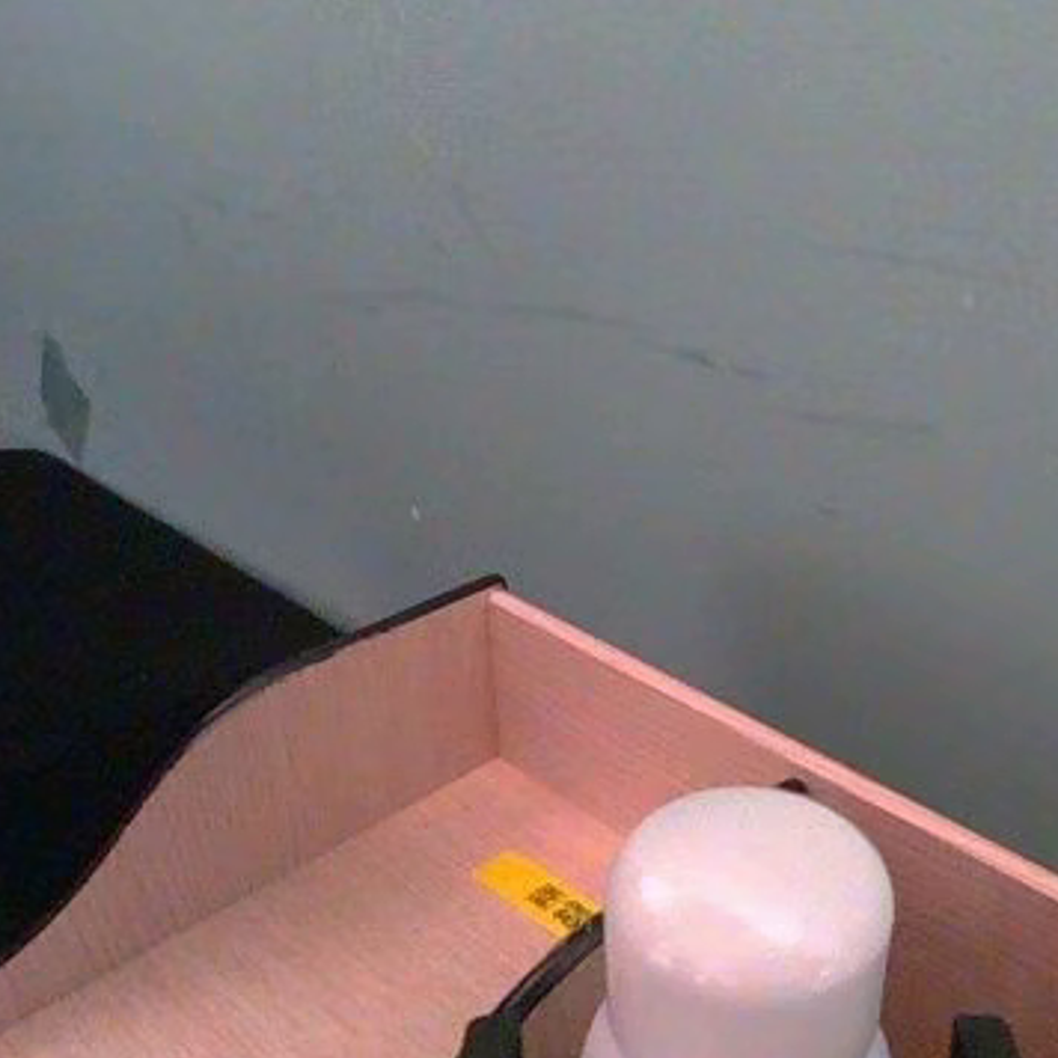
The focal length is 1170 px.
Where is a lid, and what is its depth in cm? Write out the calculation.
Position in the image: (753, 901)
Edges: (607, 951), (887, 951)
Span in pixels = 887 - 607 = 280 px
Actual span: about 3.3 cm
Distance = focal length * actual span / span in pixels = 1170 * 3.3 / 280 = 13.8 cm
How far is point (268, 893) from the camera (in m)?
0.289
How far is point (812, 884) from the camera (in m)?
0.138
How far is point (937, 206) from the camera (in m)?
0.280
